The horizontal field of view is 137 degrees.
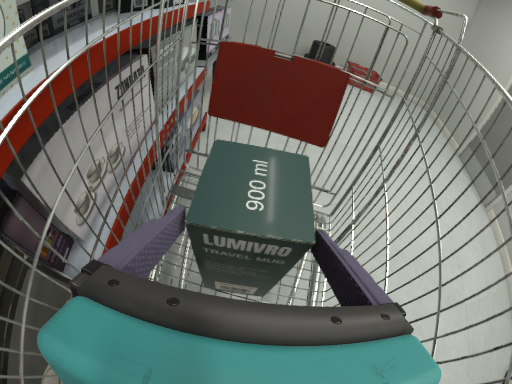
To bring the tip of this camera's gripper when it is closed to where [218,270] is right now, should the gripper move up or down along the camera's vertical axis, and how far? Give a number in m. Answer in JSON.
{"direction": "down", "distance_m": 0.068}

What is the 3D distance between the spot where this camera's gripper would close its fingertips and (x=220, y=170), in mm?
68

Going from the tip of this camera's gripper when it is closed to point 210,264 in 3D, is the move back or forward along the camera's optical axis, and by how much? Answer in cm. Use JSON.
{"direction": "forward", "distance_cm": 5.2}

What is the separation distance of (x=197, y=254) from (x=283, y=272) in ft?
0.350

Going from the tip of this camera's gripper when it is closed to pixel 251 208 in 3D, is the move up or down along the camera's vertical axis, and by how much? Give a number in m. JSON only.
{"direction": "up", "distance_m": 0.022}

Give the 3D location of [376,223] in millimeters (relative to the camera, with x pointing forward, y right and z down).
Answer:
(1080, 687, 180)

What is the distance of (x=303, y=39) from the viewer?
210.7cm

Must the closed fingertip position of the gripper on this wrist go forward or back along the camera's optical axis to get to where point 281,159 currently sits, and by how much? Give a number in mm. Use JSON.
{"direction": "forward", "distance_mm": 37}

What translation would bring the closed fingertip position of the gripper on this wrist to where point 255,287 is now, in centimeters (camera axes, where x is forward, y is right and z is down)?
(12.1, 0.5, 11.9)

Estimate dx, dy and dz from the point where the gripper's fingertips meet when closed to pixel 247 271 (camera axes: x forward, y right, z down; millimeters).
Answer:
(56, -5, 64)

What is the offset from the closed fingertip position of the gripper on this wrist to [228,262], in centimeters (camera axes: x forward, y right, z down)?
(3.7, -2.7, 4.6)

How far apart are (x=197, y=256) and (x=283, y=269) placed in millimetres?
103

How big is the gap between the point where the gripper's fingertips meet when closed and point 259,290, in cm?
19.0

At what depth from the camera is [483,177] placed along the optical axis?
1425mm

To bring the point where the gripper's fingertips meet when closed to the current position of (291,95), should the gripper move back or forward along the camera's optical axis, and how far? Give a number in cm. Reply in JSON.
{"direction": "forward", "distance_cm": 17.9}

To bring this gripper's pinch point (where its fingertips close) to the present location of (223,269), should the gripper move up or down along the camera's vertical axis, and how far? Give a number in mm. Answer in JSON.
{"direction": "down", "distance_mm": 64}

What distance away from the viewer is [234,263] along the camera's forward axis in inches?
9.52

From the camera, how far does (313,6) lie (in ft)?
5.698

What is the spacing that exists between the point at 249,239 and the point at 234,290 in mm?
226

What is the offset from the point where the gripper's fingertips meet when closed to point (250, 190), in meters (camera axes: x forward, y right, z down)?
(0.003, 0.000, -0.039)
